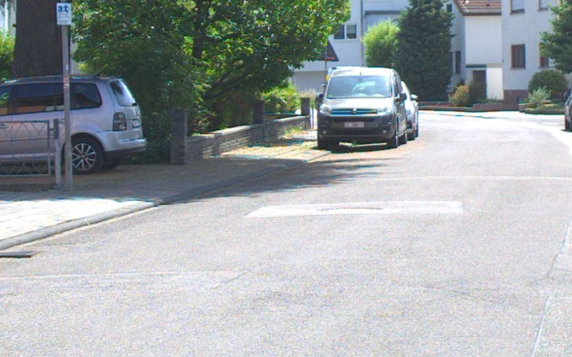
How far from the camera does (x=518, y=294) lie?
15010 millimetres

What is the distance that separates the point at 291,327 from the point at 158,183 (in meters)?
18.6

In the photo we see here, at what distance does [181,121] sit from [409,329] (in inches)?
1125

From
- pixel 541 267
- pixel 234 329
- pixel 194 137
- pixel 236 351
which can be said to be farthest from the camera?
pixel 194 137

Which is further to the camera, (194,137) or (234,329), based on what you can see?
(194,137)

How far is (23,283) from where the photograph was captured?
54.6ft

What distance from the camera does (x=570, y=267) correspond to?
17.1 meters

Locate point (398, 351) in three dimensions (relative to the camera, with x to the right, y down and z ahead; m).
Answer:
(0.63, 0.96, 12.07)

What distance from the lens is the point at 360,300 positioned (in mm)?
14521

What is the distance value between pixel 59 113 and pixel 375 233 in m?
16.0

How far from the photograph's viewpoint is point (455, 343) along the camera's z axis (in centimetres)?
1241

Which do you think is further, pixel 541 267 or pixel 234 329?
pixel 541 267

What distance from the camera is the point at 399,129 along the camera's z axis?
46254mm

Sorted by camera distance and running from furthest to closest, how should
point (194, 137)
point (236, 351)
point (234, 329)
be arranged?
point (194, 137) > point (234, 329) > point (236, 351)

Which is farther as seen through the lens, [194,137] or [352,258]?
[194,137]

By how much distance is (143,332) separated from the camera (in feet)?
42.1

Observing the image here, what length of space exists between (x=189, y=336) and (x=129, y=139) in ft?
75.9

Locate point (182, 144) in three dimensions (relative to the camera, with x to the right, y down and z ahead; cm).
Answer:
(-189, -61, 3901)

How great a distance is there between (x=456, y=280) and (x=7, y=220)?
8866 millimetres

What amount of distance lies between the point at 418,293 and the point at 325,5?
3611 centimetres

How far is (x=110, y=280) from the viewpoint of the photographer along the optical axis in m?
16.5

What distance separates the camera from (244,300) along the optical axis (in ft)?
47.5

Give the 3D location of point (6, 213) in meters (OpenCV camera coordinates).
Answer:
(-3.22, 0.41, 24.75)
